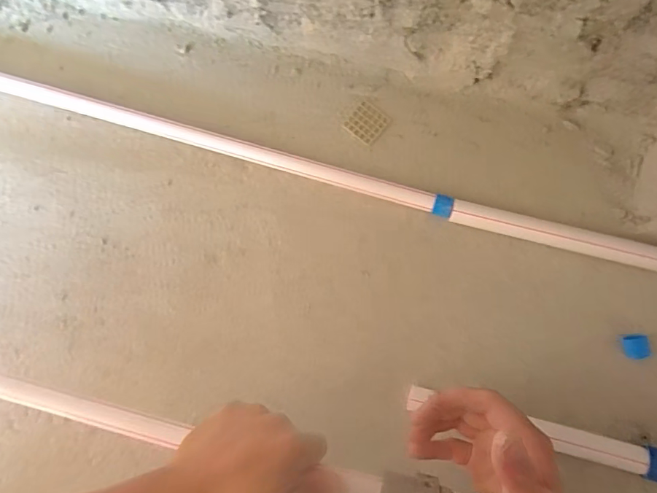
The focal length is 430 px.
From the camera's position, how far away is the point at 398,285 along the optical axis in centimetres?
46.3

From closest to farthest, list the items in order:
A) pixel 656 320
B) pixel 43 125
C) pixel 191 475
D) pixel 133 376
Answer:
pixel 191 475
pixel 656 320
pixel 133 376
pixel 43 125

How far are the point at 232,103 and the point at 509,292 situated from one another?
1.261 ft

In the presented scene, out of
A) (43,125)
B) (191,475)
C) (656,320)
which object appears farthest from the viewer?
(43,125)

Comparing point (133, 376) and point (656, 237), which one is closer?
point (656, 237)

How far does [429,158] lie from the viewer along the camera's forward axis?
1.556 ft

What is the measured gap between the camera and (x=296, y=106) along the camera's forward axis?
0.503 meters

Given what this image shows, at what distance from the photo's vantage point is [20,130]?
1.814 feet

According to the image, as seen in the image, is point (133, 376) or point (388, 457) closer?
point (388, 457)

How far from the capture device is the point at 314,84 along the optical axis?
0.501 m

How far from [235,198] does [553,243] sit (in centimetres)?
35.9

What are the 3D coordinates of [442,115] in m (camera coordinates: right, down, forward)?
(0.130, -0.149, 0.477)

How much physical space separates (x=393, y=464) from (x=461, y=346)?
0.139m

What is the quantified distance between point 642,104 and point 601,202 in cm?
10.4

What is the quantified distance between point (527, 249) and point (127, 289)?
44.6 centimetres

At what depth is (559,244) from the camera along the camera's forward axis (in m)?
0.441

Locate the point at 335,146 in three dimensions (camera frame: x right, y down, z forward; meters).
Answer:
(0.009, -0.113, 0.489)

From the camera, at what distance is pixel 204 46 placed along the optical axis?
53.1 centimetres

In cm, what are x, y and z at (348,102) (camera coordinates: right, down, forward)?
(2.4, -16.6, 49.2)

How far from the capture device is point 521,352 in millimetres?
443

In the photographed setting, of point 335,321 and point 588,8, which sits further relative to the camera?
point 335,321

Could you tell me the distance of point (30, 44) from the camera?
1.860 ft

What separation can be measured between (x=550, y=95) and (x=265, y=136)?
316 millimetres
